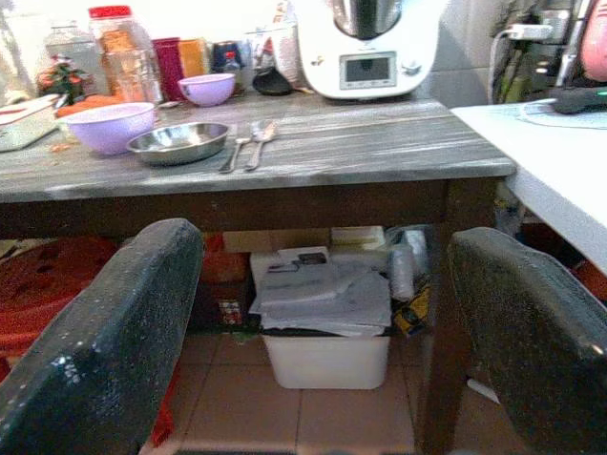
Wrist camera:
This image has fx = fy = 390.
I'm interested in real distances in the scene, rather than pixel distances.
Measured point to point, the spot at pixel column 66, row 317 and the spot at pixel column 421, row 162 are 18.1 inches apart.
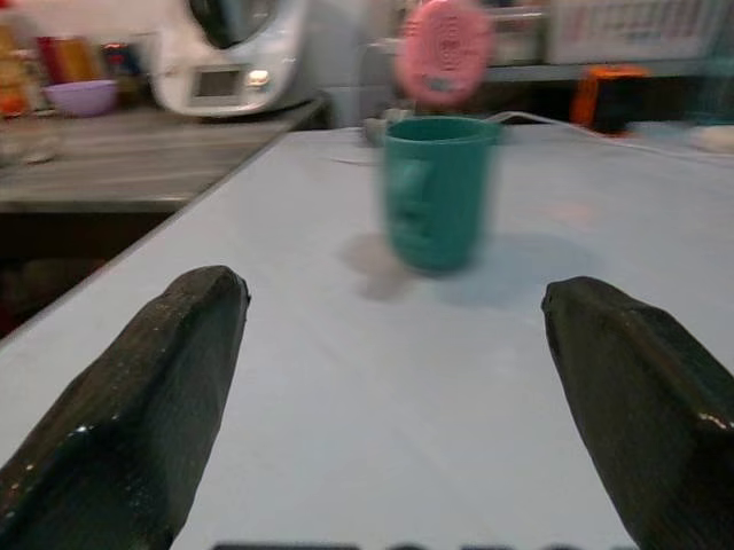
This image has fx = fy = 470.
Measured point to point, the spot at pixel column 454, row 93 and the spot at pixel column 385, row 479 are 24.3 inches apart.
